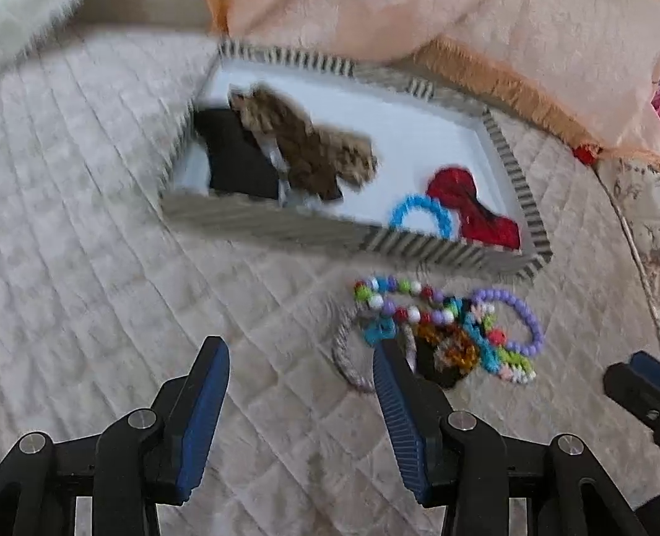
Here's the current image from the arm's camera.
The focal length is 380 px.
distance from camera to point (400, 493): 0.198 metres
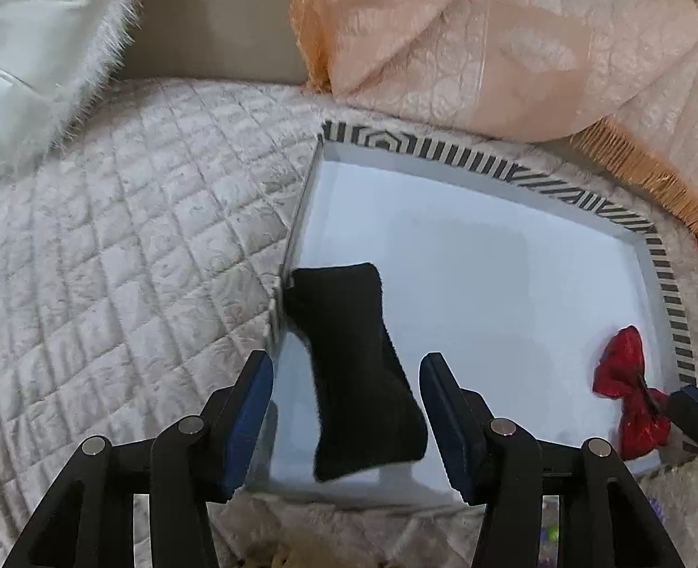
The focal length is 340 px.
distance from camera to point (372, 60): 0.259 metres
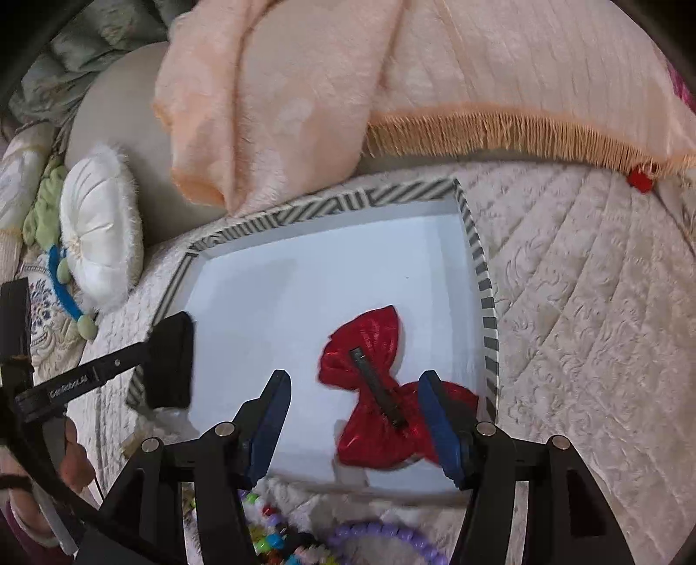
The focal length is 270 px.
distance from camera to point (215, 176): 0.328 metres
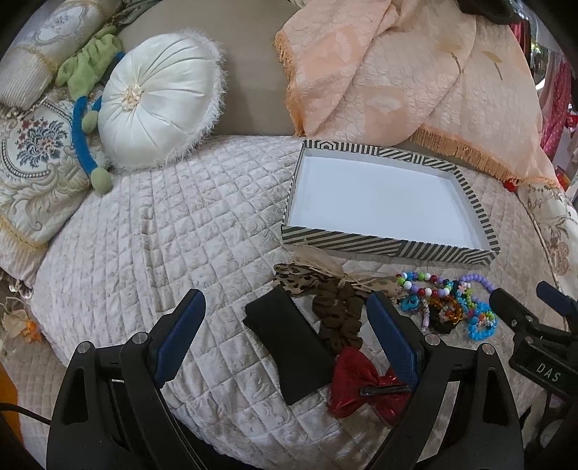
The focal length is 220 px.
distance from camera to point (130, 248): 0.286 metres
